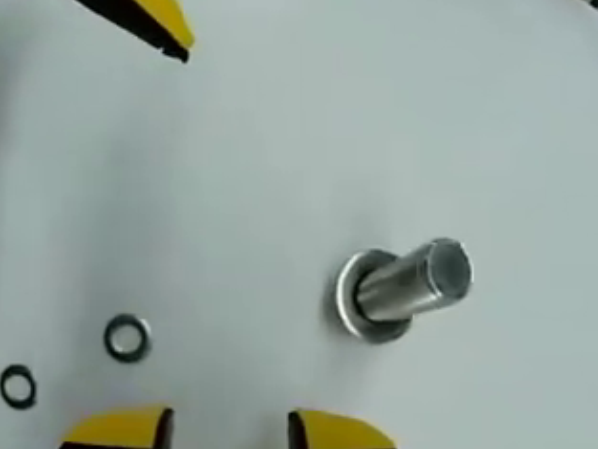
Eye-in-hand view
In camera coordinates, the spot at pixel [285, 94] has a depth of 19.4 cm.
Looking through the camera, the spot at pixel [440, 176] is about 19.9 cm away.
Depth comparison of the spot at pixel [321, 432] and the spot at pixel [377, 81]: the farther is the spot at pixel [377, 81].
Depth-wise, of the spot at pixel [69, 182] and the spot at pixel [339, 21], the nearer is the spot at pixel [69, 182].
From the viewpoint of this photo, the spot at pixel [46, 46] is 17.6 cm away.
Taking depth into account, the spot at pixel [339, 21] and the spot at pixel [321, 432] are 21.5 cm apart.
